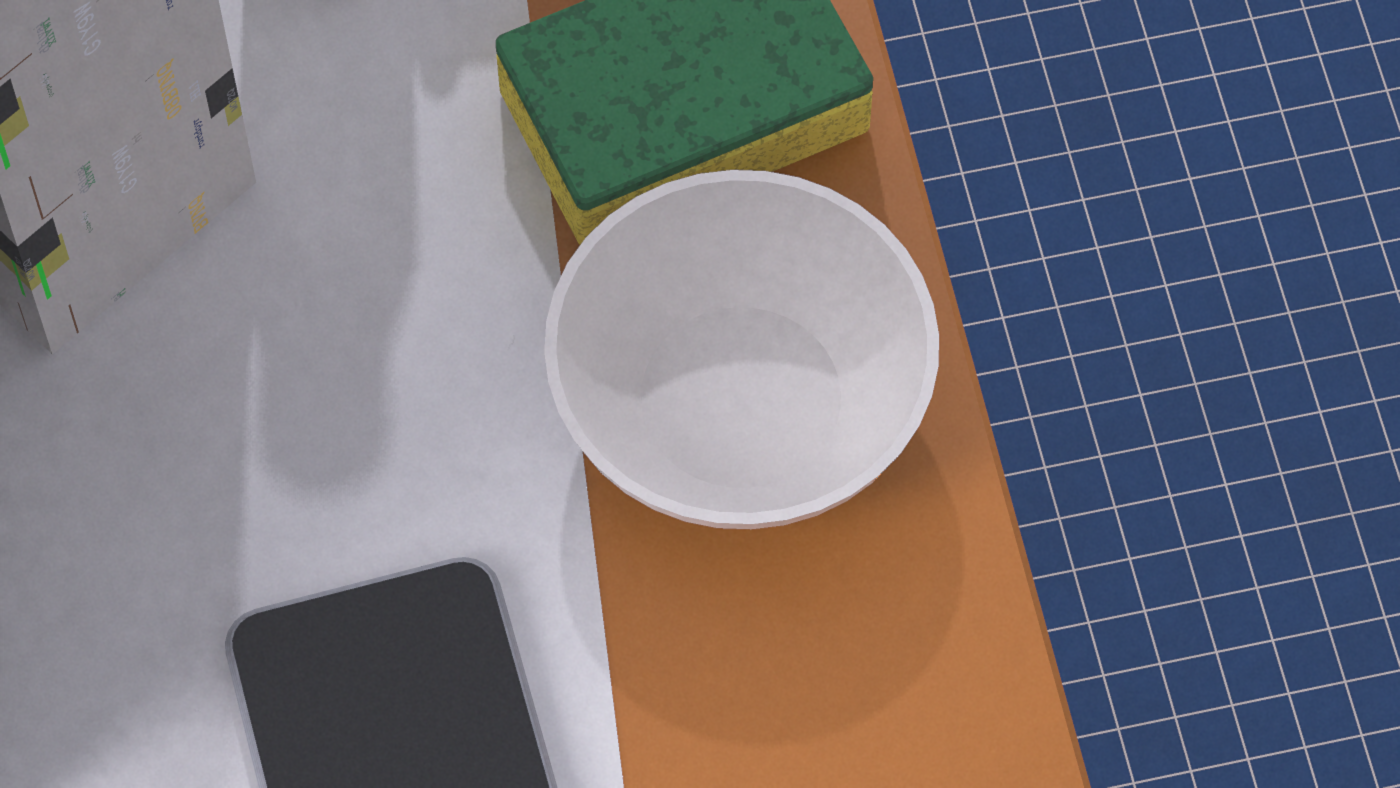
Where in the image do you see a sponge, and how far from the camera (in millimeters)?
[677,93], 1075 millimeters

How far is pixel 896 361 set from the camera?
105.3 cm

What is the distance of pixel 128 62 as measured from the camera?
998mm

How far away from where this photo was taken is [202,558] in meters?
1.049

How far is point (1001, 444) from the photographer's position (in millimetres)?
1887

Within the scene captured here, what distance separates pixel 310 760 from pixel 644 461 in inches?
4.53

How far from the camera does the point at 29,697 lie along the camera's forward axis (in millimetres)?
1032

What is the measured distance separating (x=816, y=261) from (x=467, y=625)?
0.435 feet

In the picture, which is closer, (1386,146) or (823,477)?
(823,477)

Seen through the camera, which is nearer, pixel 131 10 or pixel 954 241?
pixel 131 10

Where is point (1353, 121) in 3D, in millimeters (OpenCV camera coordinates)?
(310, -129, 1960)

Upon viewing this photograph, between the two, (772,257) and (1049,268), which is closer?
(772,257)

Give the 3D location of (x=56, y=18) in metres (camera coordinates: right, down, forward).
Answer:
(-0.149, -0.087, 0.957)

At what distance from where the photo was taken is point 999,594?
1.045 meters

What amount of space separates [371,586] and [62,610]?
0.259 ft

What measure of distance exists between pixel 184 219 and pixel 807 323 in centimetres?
16.5

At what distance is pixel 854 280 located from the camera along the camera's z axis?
41.87 inches

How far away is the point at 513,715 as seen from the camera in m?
1.021
